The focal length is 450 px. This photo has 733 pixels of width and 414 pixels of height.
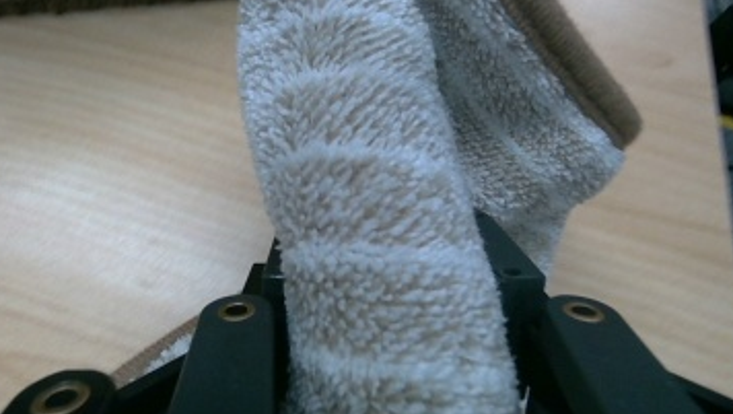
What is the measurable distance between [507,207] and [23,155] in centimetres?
16.5

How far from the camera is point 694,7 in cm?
26.0

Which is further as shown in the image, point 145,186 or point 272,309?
point 145,186

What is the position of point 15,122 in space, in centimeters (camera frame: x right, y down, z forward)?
(-13.2, -3.2, 16.0)

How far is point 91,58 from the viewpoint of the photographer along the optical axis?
0.179 metres

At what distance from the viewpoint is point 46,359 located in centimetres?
12.6

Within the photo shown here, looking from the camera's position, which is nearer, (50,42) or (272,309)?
(272,309)

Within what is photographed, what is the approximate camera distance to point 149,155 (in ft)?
0.534

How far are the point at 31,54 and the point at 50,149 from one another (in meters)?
0.050

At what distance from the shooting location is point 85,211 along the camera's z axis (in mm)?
149

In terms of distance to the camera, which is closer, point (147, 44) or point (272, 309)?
point (272, 309)

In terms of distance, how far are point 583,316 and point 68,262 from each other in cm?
14.8

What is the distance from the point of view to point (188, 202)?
15.7 centimetres

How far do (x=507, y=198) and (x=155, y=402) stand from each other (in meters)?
0.089

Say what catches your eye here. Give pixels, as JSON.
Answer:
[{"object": "fluffy grey-white towel", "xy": [392, 219]}]

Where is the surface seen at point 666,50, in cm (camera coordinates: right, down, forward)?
(15.4, -8.1, 23.8)

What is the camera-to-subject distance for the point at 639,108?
0.214 m

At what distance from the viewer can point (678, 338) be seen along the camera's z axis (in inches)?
6.40
